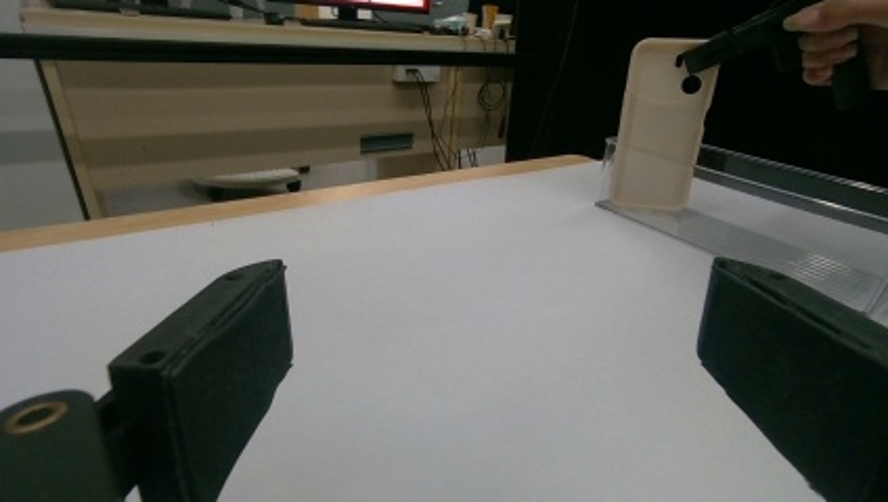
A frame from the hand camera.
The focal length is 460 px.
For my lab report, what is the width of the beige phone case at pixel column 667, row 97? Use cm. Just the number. 8.2
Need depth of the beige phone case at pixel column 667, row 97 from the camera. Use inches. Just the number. 18.0
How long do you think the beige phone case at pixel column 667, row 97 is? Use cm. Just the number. 16.7
